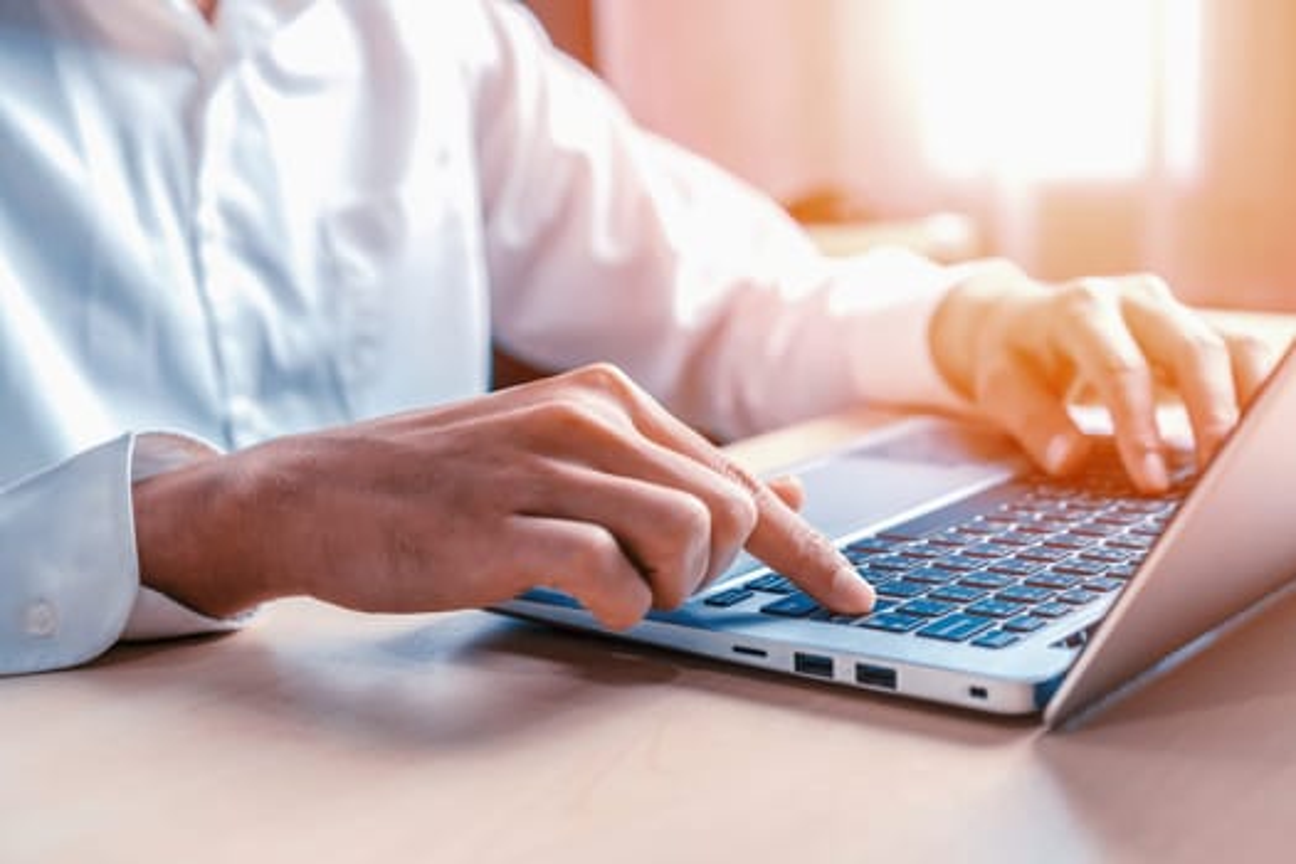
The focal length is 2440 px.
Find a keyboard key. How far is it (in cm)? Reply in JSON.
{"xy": [956, 628], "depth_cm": 71.1}
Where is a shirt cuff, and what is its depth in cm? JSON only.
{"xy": [146, 598], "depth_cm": 78.7}
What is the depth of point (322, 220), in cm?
117.6
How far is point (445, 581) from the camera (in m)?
0.74
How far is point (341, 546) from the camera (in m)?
0.75
